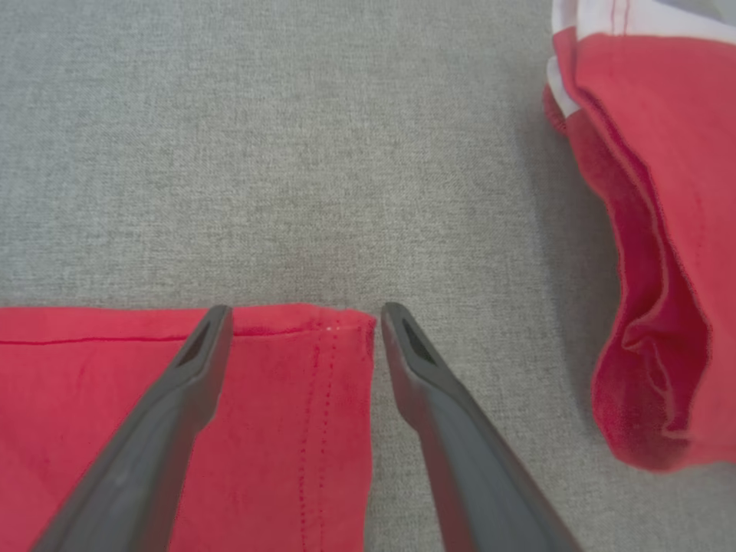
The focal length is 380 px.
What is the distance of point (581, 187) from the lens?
16.3cm

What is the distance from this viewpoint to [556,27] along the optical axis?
13.7 cm

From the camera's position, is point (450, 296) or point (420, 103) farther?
point (420, 103)

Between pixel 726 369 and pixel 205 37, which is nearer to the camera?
pixel 726 369

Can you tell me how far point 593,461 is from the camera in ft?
0.434

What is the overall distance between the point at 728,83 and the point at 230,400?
189 mm

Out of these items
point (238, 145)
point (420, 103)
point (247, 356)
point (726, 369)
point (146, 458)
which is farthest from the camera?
point (420, 103)

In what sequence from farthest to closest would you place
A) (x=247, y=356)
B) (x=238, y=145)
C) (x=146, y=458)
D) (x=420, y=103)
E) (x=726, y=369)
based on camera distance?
(x=420, y=103) → (x=238, y=145) → (x=247, y=356) → (x=726, y=369) → (x=146, y=458)

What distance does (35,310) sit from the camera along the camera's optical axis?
0.110 meters

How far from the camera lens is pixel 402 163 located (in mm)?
151

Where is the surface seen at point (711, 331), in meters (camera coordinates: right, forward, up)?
(0.079, 0.093, -0.013)

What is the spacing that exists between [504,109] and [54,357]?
0.193 m

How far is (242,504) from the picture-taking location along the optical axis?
11.0cm

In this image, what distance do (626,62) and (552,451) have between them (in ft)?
0.411

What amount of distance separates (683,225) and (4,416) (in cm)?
20.2

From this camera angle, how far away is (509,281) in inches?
5.68

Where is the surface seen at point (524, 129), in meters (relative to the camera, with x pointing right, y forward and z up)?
(0.063, 0.167, 0.060)

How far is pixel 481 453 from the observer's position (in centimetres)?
6.6

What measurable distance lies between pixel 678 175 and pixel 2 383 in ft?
0.681

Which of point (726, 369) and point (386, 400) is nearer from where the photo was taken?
point (726, 369)

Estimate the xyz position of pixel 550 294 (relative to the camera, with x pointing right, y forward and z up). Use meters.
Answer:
(0.066, 0.146, -0.007)

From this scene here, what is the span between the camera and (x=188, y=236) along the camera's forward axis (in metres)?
0.126

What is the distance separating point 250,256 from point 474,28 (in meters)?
0.145
